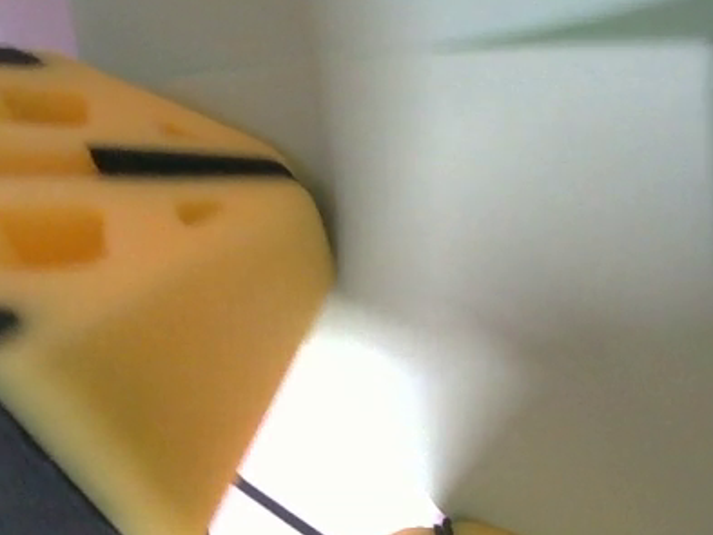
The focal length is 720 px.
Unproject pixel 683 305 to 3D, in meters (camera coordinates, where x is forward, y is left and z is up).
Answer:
(0.059, -0.028, -0.003)

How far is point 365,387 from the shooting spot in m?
0.10

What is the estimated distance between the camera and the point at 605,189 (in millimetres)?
61

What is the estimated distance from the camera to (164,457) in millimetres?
68

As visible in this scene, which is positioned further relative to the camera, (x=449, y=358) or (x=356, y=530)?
(x=356, y=530)

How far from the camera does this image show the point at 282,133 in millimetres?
90

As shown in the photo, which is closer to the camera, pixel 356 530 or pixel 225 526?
pixel 356 530

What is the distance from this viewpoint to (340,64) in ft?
0.26

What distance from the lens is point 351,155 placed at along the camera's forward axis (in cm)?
8.2

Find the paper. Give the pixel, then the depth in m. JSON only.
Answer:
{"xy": [577, 222], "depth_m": 0.064}

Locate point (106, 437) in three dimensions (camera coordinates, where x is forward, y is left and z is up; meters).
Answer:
(0.062, 0.021, -0.014)

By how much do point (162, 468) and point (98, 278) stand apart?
1.9 cm

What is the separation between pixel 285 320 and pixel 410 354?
0.02 metres

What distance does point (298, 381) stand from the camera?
0.11 meters

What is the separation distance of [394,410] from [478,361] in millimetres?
18

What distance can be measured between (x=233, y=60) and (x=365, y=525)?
0.07m

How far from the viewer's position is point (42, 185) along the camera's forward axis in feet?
0.24

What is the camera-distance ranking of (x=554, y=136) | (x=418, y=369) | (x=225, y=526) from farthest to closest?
1. (x=225, y=526)
2. (x=418, y=369)
3. (x=554, y=136)
